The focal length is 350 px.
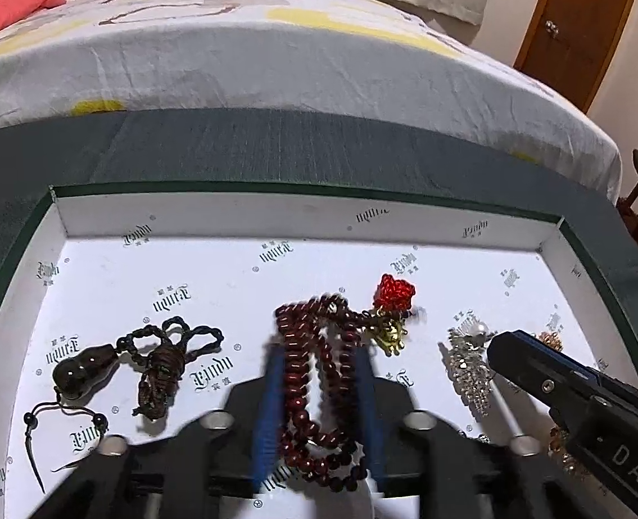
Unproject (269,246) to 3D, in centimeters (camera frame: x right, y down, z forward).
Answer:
(-2.6, -0.7, 18.1)

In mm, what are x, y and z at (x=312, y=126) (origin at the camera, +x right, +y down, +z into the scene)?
(-6, -131, 325)

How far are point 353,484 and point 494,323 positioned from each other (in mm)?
121

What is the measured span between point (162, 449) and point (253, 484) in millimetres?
26

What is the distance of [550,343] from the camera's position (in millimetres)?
158

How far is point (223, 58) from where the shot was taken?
0.321 m

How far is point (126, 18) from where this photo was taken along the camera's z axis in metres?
0.369

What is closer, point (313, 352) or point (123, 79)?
point (313, 352)

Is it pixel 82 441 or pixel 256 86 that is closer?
pixel 82 441

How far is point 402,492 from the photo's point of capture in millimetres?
63

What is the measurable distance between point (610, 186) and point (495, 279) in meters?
0.533

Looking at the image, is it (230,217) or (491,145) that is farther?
(491,145)

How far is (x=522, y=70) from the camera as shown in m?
1.615

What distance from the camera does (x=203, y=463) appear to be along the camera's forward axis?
0.201 feet

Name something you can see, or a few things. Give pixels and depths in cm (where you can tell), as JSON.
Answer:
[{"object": "dark gourd pendant", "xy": [84, 371], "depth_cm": 10.5}, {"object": "dark red bead string", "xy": [297, 368]}, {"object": "bed", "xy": [219, 54], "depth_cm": 31.8}, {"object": "shallow white box", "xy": [105, 267], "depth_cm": 15.3}, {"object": "red beaded knot", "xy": [396, 291], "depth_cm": 16.2}, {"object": "small gold charm", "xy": [390, 336], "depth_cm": 15.3}]

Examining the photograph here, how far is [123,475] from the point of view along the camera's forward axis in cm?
5.5

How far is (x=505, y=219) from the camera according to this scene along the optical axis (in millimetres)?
201

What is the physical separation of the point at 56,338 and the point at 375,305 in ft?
0.500
